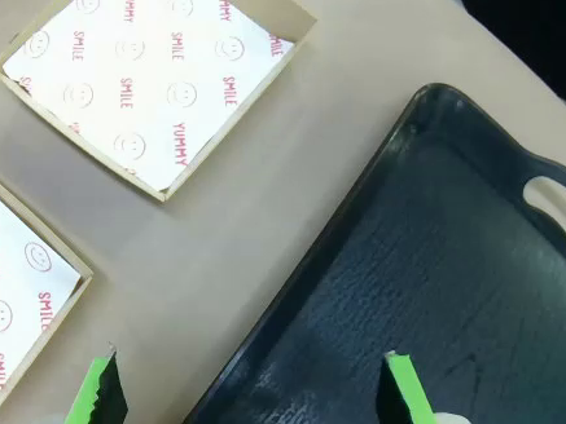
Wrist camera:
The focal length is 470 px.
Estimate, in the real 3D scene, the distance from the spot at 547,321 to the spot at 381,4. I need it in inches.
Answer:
9.8
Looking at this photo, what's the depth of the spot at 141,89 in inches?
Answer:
10.0
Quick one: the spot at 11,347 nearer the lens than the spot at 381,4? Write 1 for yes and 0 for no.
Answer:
1
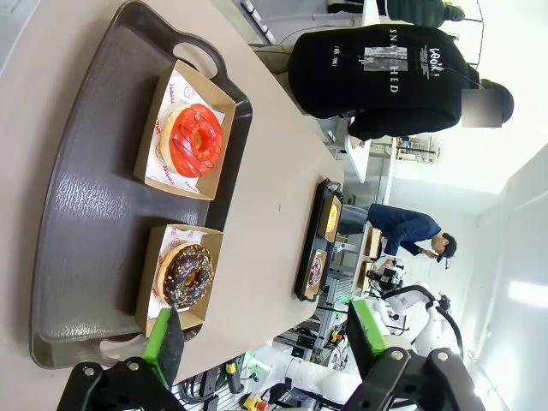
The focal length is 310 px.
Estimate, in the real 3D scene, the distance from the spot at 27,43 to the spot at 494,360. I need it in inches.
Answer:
177.4
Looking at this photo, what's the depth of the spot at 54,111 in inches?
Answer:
9.0
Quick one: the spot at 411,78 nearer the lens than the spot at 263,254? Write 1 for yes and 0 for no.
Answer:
0
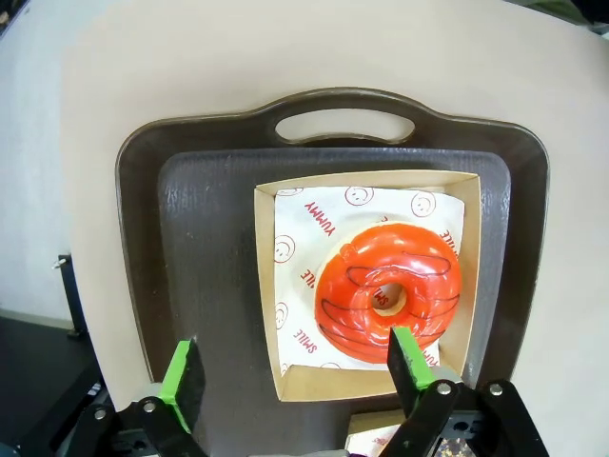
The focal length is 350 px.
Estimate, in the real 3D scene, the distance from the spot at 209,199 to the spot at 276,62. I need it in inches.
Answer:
4.0
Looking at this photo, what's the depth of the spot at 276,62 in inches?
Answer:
8.1
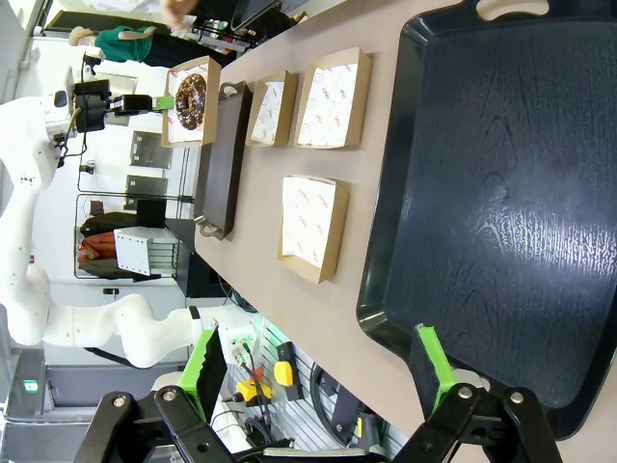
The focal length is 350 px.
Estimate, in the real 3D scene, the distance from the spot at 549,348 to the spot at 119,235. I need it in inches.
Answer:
84.7
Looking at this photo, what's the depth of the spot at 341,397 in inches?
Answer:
25.9
